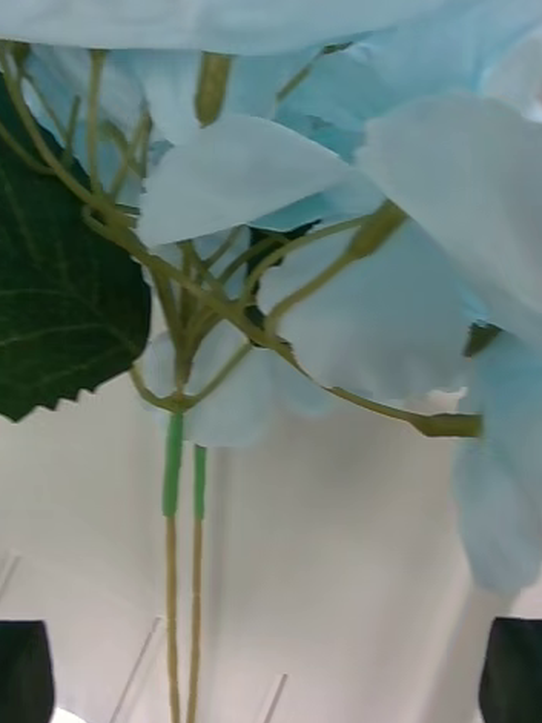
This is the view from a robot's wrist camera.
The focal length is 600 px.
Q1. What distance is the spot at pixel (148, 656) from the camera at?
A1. 22.6cm.

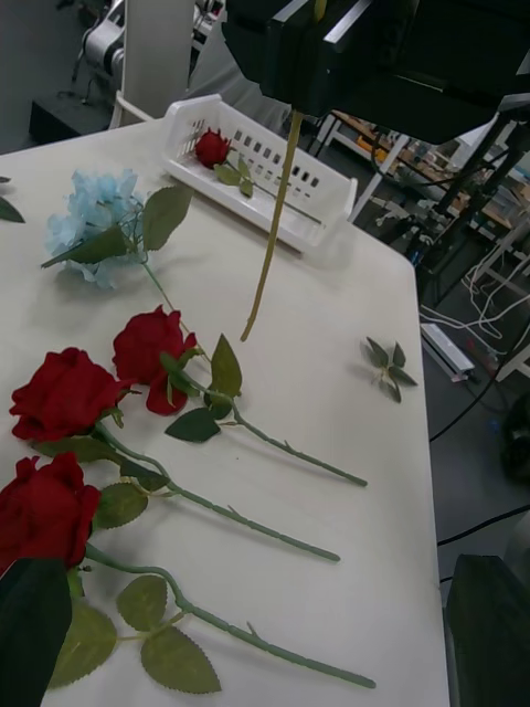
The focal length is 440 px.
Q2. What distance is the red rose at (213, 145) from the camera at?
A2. 87.0cm.

